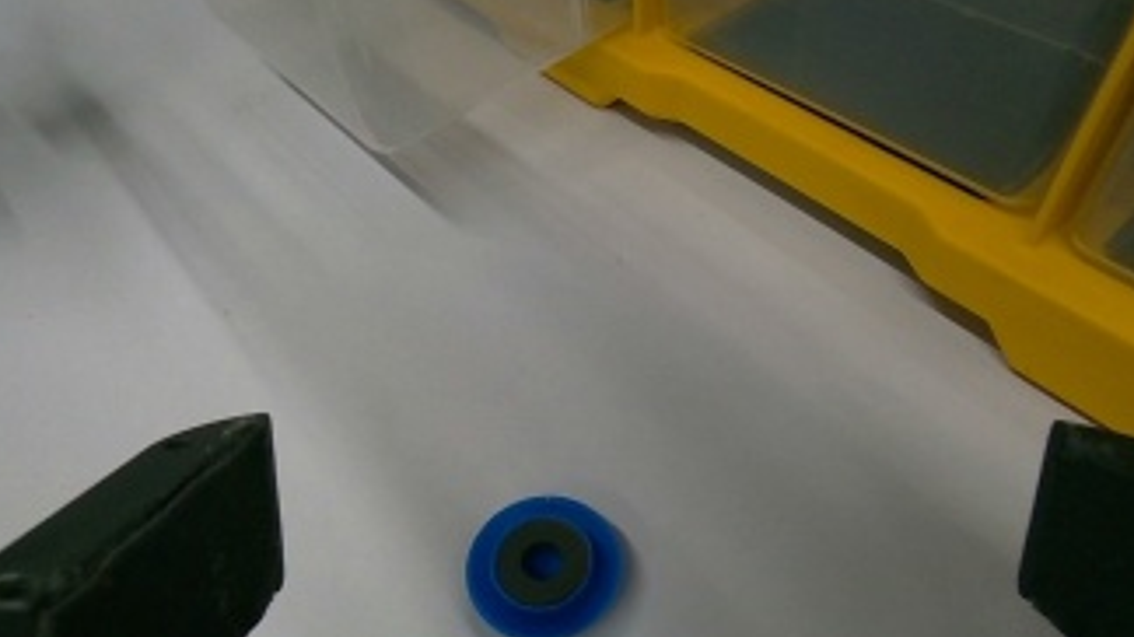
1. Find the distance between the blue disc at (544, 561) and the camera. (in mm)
146 millimetres.
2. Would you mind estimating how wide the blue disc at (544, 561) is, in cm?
2.9 centimetres.
